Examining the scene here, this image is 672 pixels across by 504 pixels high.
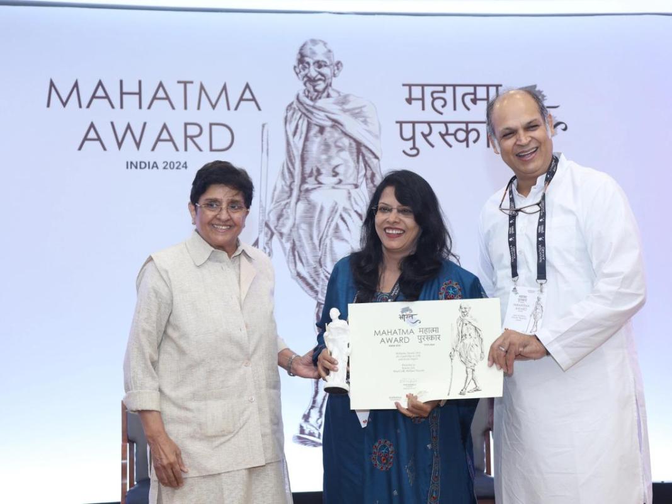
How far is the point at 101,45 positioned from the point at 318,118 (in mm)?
1408

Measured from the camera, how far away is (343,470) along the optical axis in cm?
226

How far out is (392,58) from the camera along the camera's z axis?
4.30m

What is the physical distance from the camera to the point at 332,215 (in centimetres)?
426

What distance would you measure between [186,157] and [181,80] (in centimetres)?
47

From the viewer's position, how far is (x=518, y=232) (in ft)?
7.81

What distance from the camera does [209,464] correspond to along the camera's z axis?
2237 millimetres

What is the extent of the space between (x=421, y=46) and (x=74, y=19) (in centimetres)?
216

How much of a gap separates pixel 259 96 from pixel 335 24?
0.66 metres

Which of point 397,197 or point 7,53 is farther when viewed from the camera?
point 7,53

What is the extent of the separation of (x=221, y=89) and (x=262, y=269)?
6.65 feet

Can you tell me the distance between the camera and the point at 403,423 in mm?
2195

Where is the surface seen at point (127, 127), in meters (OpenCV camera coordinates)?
(-1.29, -0.77, 4.18)

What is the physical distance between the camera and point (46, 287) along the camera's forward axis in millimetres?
4110

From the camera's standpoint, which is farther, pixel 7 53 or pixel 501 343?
pixel 7 53

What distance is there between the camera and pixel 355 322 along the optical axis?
2181 mm

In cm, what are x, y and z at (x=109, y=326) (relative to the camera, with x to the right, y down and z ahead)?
(-139, 46, 414)

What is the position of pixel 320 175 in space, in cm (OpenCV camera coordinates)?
(-10, -48, 425)

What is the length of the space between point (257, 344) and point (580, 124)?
2.98m

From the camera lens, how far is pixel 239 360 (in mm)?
2313
